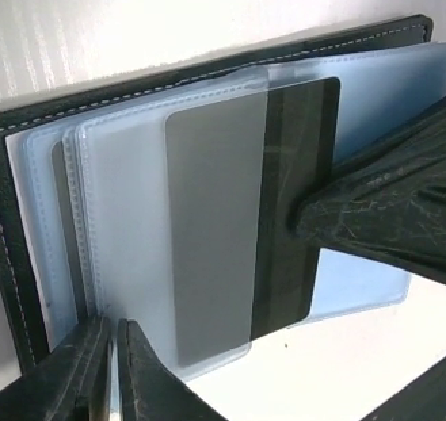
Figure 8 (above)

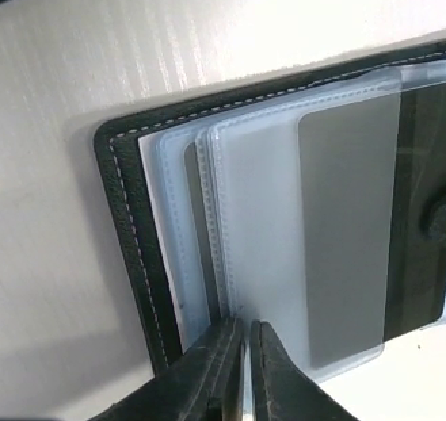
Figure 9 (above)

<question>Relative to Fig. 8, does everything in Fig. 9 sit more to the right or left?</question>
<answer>Right</answer>
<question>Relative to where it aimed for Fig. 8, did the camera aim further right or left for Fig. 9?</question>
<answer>Left</answer>
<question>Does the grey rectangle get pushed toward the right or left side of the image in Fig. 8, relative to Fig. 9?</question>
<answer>Left</answer>
